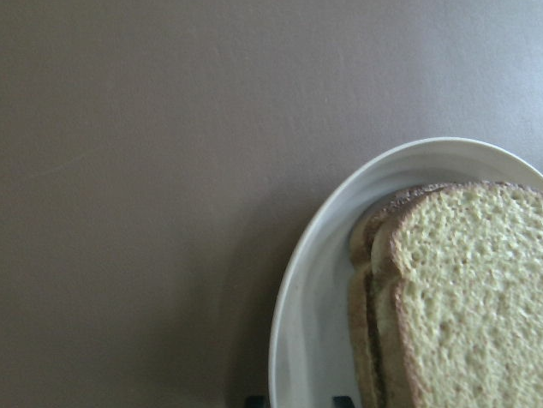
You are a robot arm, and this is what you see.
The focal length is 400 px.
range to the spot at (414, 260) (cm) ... 15.7
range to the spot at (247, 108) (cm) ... 18.5
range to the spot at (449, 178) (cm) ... 20.4
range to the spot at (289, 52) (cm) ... 19.6
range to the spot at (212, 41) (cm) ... 18.3
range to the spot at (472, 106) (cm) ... 23.3
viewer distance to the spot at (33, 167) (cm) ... 15.3
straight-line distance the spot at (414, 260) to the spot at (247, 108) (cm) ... 9.9
